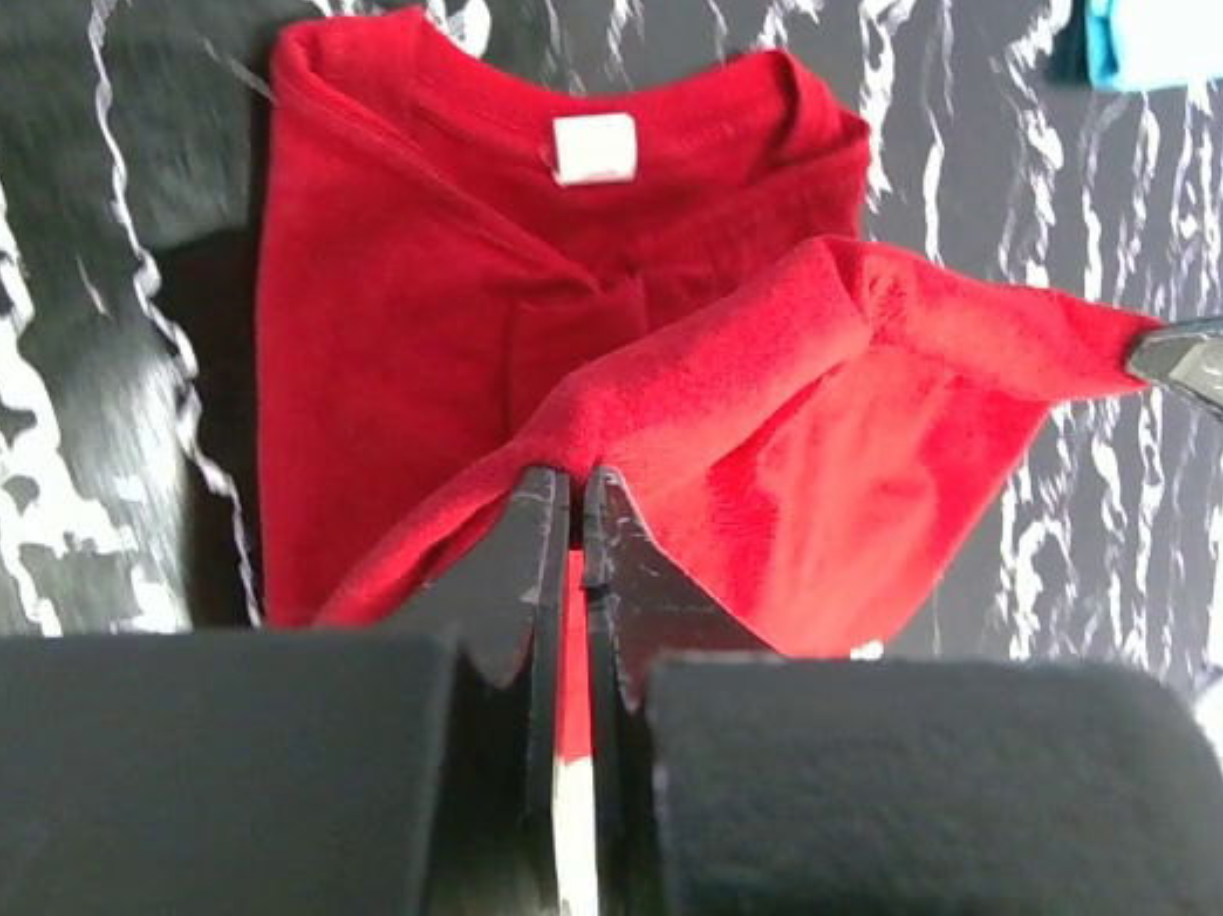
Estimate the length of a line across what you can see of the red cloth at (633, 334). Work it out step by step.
Real size ≈ 25.0 cm
Edges: (258, 312), (1121, 363)
Apparent size = √((1121 − 258)² + (363 − 312)²) = 865 px
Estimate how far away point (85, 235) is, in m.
0.22
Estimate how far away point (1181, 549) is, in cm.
63.6
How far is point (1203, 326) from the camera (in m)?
0.26
